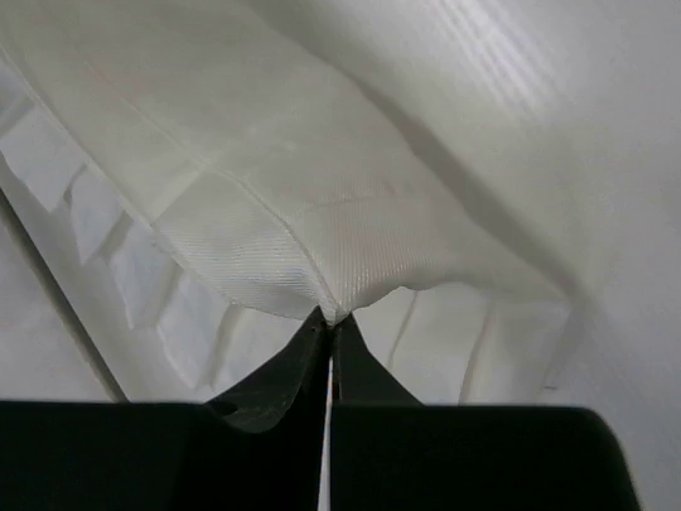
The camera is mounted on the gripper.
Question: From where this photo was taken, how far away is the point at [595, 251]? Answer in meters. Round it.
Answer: 0.25 meters

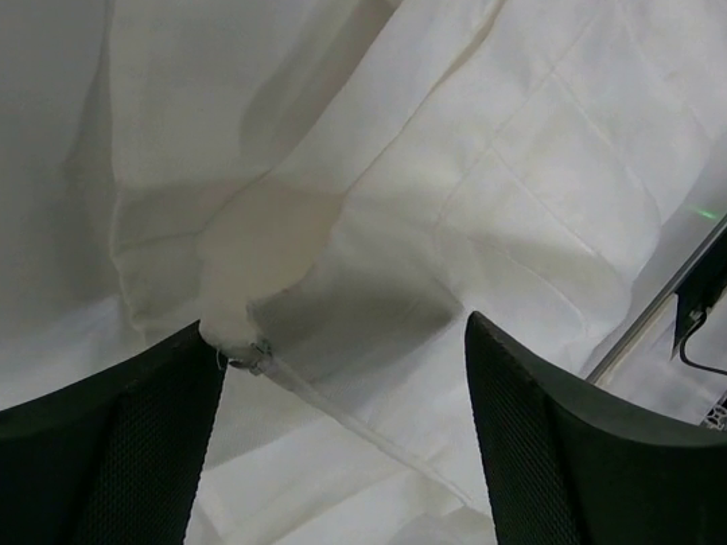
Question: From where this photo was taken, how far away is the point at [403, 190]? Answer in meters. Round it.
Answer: 0.18 meters

